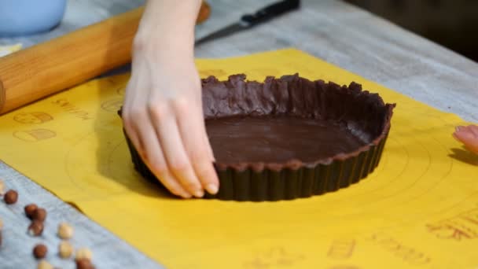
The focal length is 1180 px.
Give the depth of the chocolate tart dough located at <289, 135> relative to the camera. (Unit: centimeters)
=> 101.9
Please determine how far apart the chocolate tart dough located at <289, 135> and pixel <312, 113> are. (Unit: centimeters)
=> 5.3
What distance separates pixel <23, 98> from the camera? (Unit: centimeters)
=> 113.2
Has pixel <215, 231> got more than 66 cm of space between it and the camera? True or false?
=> True
